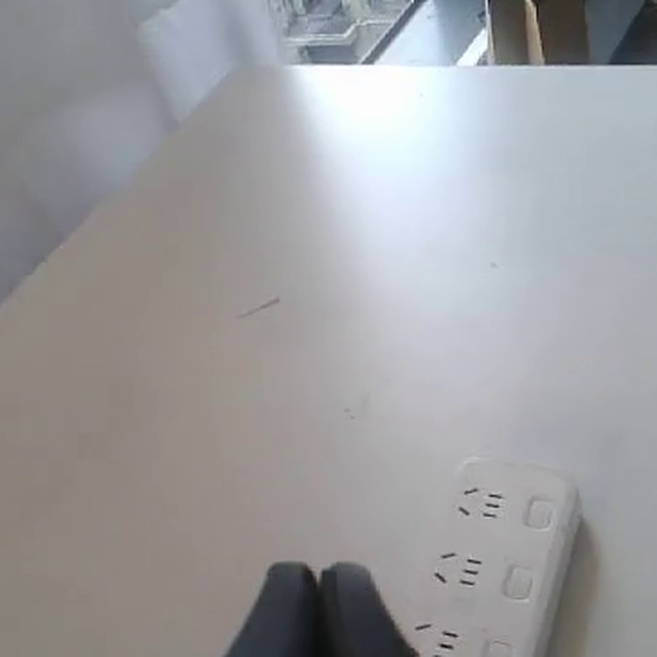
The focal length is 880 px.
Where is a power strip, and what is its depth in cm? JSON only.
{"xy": [485, 598], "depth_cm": 45.2}
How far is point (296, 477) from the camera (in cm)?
55.4
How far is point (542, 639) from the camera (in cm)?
43.5
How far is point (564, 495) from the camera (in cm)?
47.8
